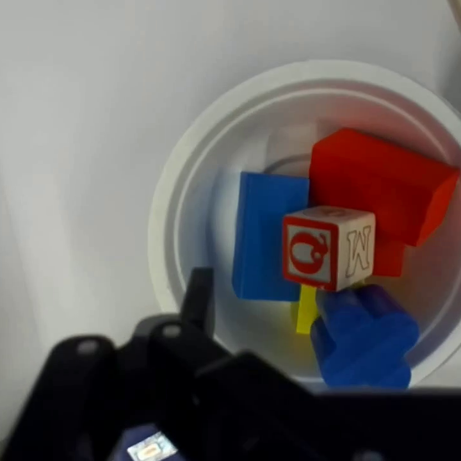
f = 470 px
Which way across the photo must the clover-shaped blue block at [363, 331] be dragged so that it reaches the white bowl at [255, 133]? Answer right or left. left
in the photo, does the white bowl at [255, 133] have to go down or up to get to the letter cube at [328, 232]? down
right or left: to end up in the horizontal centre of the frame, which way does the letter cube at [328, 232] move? left
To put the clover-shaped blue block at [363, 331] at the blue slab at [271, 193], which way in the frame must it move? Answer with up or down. up
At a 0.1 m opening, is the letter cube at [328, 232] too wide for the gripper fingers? No
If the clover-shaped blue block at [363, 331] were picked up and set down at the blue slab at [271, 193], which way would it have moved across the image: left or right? left
